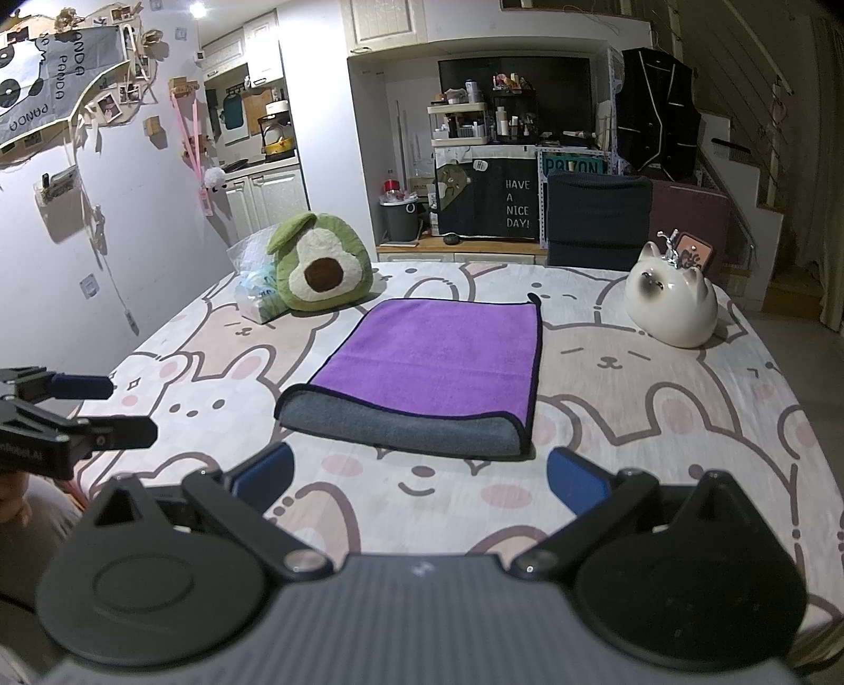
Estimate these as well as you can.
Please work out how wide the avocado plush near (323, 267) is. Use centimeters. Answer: The avocado plush near (323, 267): about 16.8 cm.
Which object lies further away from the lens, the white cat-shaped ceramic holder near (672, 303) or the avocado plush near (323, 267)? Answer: the avocado plush
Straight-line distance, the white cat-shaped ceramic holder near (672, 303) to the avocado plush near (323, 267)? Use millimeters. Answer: Close to 568 mm.
